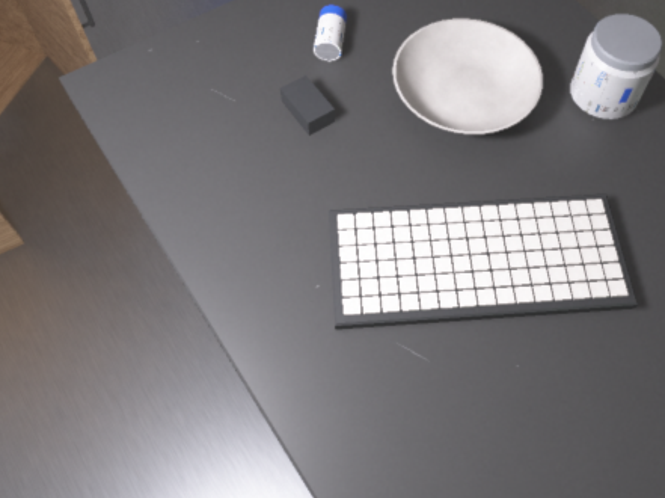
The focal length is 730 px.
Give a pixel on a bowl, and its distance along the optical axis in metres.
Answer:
(468, 76), 0.866 metres

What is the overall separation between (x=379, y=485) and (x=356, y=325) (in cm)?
14.7

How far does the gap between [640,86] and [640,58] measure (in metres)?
0.042

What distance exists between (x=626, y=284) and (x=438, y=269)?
19.0 cm

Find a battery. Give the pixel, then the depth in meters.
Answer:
(330, 33), 0.865 meters

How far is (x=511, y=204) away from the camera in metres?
0.770

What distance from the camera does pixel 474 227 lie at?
756 millimetres

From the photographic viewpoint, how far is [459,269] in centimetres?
73.4

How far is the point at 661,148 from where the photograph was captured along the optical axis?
81.4cm

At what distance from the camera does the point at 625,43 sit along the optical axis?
2.502 ft

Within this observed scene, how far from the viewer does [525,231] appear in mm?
751

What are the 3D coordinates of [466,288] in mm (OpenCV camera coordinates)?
(134, 40, 727)

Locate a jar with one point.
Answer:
(615,65)

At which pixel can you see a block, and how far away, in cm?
[308,104], 82.7 cm

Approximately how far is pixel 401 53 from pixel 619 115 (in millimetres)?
263

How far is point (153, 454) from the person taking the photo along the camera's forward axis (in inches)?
61.51

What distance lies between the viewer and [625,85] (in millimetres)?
775

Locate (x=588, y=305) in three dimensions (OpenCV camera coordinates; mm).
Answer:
(253, 56, 715)
